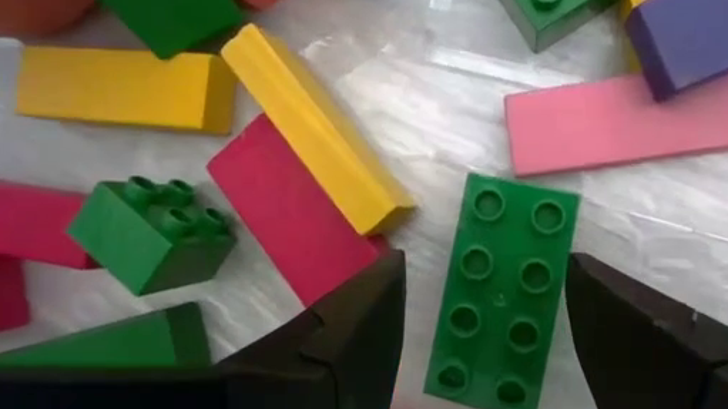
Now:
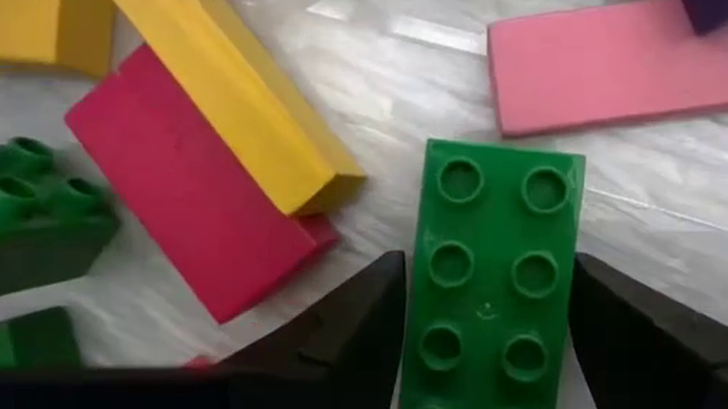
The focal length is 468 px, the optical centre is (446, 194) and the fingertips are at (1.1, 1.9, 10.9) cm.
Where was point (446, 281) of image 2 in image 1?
[472, 274]
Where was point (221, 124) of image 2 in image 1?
[316, 170]
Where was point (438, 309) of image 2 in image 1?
[464, 294]
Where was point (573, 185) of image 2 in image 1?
[568, 215]
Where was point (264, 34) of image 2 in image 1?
[342, 103]
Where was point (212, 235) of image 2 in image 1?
[307, 249]
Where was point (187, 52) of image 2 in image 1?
[296, 122]
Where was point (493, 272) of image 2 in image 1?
[506, 272]
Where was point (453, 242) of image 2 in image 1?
[480, 247]
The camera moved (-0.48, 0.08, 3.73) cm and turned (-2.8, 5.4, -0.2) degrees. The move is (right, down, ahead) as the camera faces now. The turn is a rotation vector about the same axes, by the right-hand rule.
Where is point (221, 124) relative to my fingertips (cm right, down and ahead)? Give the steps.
Match in image 1: (316, 170)
Lens distortion: small
Corrected for the turn = (316, 170) rotated by (2.8, -5.4, 0.2) degrees = (267, 145)
Parallax in x = 267 − 221 = 46 px
Pixels from centre = 267 − 446 = -179 px
Depth = (focal length × move right − pixels from centre × move ahead) / parallax = (468 × (-0.48) − (-179) × 3.73) / 46 = (-224.64 − (-667.67)) / 46 = 443.03 / 46 = 9.6 cm
Right of the camera = (x − centre x) × depth / focal length = (221 − 446) × 9.6 / 468 = -4.6 cm
Down from the camera = (y − centre y) × depth / focal length = (124 − 194) × 9.6 / 468 = -1.4 cm
Offset = (right, down, depth) − fingertips = (-4.6, -1.4, 9.6) − (1.1, 1.9, 10.9) = (-5.7, -3.3, -1.3) cm
Between the fingers? no
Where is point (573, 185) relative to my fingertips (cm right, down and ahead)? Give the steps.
Match in image 1: (568, 215)
Lens distortion: small
Corrected for the turn = (568, 215) rotated by (2.8, -5.4, 0.2) degrees = (522, 192)
Parallax in x = 522 − 573 = -51 px
Pixels from centre = 522 − 446 = 76 px
Depth = (focal length × move right − pixels from centre × move ahead) / parallax = (468 × (-0.48) − 76 × 3.73) / (-51) = (-224.64 − 283.48) / (-51) = -508.12 / (-51) = 10.0 cm
Right of the camera = (x − centre x) × depth / focal length = (573 − 446) × 10.0 / 468 = 2.7 cm
Down from the camera = (y − centre y) × depth / focal length = (185 − 194) × 10.0 / 468 = -0.2 cm
Offset = (right, down, depth) − fingertips = (2.7, -0.2, 10.0) − (1.1, 1.9, 10.9) = (1.6, -2.1, -0.9) cm
Between the fingers? no
